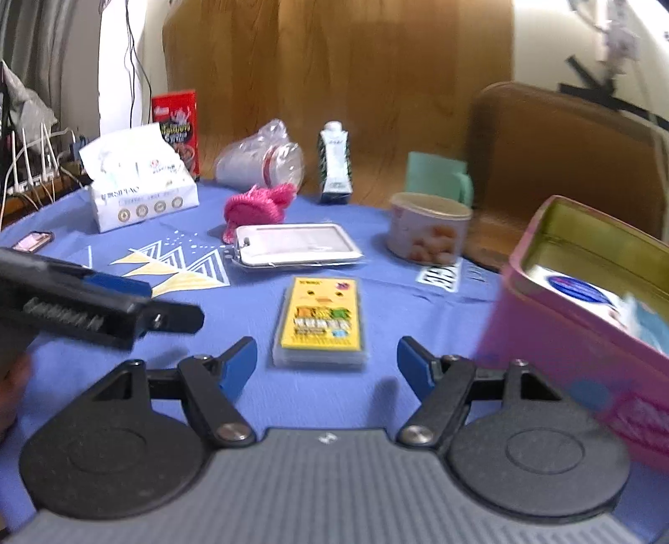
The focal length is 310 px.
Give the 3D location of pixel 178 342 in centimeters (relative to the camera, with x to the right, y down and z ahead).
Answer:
(-9.4, 4.7, 18.2)

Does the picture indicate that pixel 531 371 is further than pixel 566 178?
No

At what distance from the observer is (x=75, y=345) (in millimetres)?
164

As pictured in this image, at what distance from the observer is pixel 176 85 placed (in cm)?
59.6

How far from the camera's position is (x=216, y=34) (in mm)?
492

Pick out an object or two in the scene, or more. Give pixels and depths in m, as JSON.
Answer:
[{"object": "yellow packet", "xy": [319, 322], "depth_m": 0.190}, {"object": "fluffy pink cloth", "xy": [255, 206], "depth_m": 0.303}, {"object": "open pink tin", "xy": [586, 327], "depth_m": 0.105}]

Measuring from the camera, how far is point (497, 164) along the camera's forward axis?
14.61 inches

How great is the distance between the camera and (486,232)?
360 mm

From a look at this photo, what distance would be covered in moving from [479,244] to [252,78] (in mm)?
508

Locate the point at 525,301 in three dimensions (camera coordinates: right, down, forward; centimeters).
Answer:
(9.9, 1.6, 13.0)

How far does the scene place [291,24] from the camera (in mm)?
433

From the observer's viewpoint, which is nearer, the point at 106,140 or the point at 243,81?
the point at 106,140

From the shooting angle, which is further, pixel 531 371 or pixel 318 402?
pixel 318 402

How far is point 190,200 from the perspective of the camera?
40.7 cm

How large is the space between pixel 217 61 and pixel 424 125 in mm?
450

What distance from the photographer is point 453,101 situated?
0.389 m

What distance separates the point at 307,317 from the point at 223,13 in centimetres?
65.6
